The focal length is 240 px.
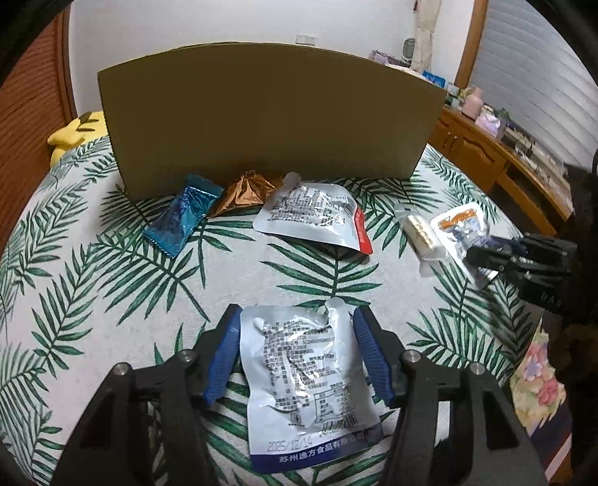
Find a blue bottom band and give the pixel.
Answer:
(317, 452)

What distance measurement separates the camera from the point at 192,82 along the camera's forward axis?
116 millimetres

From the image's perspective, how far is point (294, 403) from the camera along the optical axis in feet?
0.28

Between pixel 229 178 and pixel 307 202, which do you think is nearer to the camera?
pixel 307 202

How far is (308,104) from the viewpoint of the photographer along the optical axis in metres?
0.16

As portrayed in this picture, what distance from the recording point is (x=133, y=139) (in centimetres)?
13.0

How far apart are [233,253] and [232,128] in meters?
0.09

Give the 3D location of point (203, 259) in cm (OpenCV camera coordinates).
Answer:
(-6.3, 1.0, 14.6)

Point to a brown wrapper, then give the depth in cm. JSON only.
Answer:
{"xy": [243, 194], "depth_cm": 17.7}

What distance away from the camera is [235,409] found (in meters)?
0.09

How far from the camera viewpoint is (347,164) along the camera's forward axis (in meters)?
0.22

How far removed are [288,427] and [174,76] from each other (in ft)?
0.67

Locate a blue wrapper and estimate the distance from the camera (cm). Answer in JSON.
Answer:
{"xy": [182, 217], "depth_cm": 15.3}

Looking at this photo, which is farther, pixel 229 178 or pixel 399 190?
pixel 399 190

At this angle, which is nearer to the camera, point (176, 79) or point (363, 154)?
point (176, 79)

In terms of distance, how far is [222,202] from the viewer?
6.85 inches

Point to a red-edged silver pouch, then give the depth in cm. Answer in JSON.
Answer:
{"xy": [308, 213], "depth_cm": 16.6}

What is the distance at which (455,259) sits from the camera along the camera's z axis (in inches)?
7.07

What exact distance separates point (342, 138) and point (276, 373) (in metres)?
0.19

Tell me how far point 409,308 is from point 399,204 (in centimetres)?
10.8

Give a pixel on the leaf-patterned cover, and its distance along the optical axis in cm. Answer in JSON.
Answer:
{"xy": [102, 301], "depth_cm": 11.0}

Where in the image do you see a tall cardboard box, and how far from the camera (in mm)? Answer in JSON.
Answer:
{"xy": [270, 117], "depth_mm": 158}

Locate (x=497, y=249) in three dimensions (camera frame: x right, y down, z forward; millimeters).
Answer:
(175, 5, 153)
